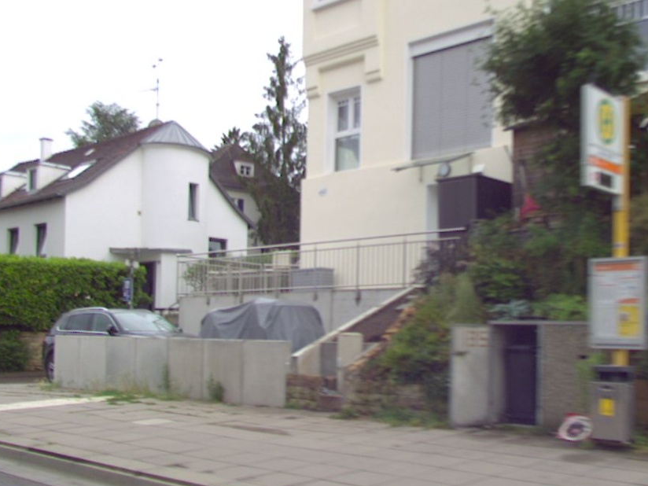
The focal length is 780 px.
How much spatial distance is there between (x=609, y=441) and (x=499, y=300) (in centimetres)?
384

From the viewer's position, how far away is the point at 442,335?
10.5 m

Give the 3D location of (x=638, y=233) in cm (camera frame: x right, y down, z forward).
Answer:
(390, -11, 962)

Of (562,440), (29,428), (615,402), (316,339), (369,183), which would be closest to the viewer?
(615,402)

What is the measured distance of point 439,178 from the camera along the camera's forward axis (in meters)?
16.1

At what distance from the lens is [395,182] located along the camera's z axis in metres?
16.9

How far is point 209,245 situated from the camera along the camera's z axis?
37380mm

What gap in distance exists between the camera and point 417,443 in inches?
320

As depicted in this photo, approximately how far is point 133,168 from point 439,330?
85.5ft

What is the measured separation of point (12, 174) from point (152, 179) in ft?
50.5

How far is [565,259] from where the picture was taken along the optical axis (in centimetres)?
1036

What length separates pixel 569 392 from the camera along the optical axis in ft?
27.2

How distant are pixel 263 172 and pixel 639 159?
3972cm

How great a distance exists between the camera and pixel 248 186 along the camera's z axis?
48.9 m

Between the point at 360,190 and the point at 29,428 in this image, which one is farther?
the point at 360,190

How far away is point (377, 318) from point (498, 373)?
4212mm

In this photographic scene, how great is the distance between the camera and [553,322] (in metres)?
9.38

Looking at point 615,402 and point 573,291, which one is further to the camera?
point 573,291

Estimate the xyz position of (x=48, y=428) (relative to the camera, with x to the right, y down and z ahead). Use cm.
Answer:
(-350, 230, 995)

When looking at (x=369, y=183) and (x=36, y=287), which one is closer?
(x=369, y=183)

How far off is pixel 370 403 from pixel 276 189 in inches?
1493

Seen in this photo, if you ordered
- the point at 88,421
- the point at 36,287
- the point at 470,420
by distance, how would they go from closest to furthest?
the point at 470,420
the point at 88,421
the point at 36,287

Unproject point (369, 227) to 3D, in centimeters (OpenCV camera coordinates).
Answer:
(100, -31, 1729)
